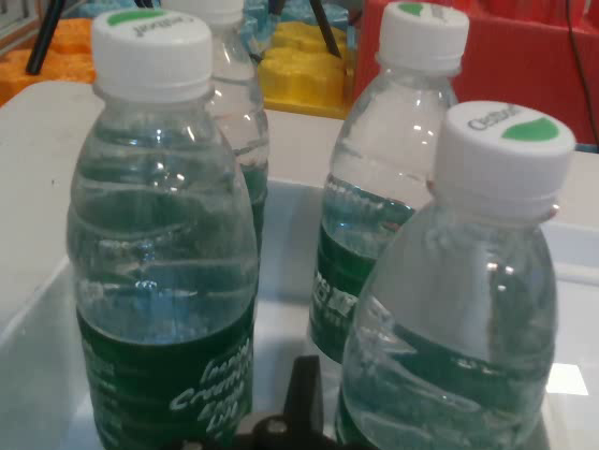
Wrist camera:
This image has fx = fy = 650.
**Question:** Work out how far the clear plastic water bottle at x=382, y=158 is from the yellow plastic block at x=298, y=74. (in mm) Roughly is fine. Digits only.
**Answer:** 678

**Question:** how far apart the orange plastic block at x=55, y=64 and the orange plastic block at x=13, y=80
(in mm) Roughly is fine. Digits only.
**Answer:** 66

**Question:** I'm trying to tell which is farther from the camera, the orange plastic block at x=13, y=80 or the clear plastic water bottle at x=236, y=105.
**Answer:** orange plastic block

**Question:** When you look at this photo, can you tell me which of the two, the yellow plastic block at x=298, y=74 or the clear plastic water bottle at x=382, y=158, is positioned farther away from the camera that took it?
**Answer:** yellow plastic block

